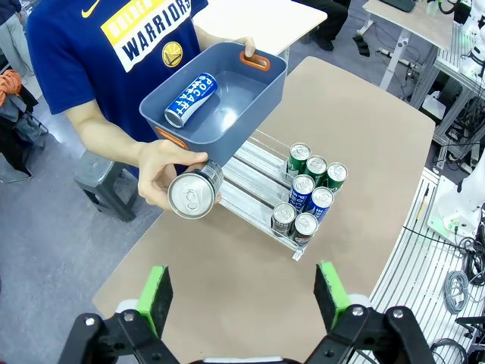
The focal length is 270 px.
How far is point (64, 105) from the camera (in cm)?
45.8
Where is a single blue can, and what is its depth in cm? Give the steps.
Location: (191, 99)
Endpoints: (182, 91), (199, 107)
Apparent size = √((199 - 182)² + (107 - 91)²) = 23 px
Real size ≈ 4.9 cm
Distance from the camera = focal length · real size / apparent size = 270 · 4.9 / 23 = 57.5 cm
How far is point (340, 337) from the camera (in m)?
0.084
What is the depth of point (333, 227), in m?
0.709
